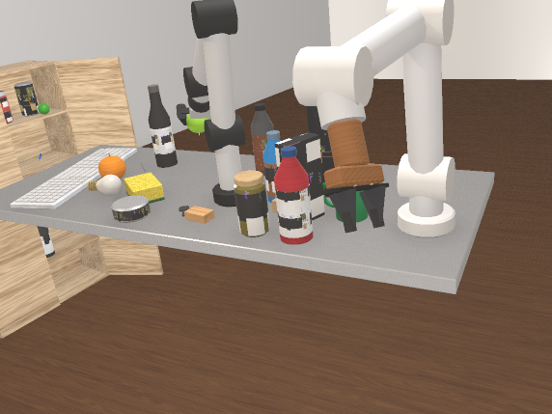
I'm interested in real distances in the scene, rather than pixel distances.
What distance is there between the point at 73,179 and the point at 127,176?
14.3 cm

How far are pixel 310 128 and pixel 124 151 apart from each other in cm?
72.9

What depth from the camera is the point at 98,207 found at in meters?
1.382

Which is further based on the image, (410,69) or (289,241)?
(289,241)

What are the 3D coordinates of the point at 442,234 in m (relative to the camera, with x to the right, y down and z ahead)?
(0.321, 0.052, 1.066)

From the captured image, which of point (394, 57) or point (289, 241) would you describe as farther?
point (289, 241)

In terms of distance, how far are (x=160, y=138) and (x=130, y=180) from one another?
0.209m

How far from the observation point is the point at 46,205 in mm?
1396

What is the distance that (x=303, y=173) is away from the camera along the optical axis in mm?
1059

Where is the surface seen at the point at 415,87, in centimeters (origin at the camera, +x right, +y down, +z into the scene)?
(23.9, -20.5, 94.8)

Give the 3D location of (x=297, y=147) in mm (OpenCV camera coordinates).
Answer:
(43, -119, 1108)

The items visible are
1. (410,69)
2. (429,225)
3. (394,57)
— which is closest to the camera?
(394,57)

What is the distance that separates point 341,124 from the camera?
2.529ft

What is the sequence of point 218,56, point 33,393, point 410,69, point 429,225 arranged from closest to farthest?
point 410,69 → point 429,225 → point 218,56 → point 33,393

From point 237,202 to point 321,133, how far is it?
262 millimetres

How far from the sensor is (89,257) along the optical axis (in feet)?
8.341

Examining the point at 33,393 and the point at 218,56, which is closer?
the point at 218,56

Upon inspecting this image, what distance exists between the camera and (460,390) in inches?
65.06

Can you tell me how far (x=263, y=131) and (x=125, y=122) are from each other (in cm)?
95.5

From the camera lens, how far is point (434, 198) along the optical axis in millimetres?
1051

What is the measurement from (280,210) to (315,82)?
36.3cm

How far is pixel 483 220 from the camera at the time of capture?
263.1 centimetres

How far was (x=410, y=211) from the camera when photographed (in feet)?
3.602
